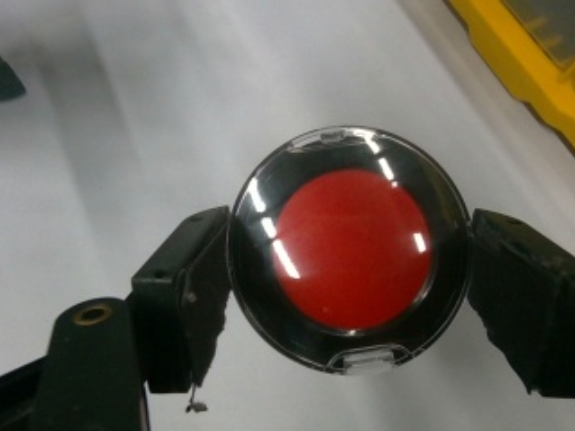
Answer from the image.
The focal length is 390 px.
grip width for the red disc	34 mm.
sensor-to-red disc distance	84 mm.
